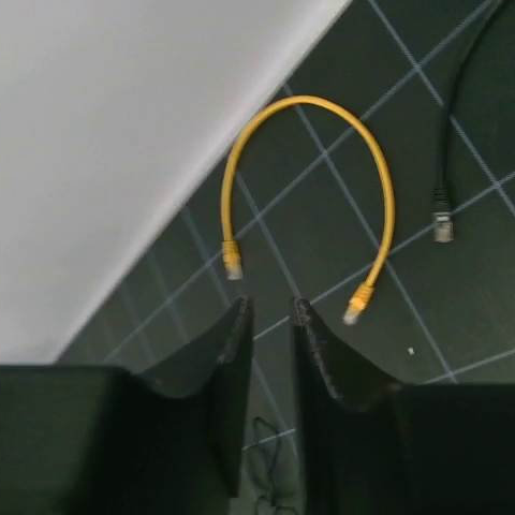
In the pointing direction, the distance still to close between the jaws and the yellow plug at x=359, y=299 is 12 centimeters.
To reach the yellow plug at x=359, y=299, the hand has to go right.
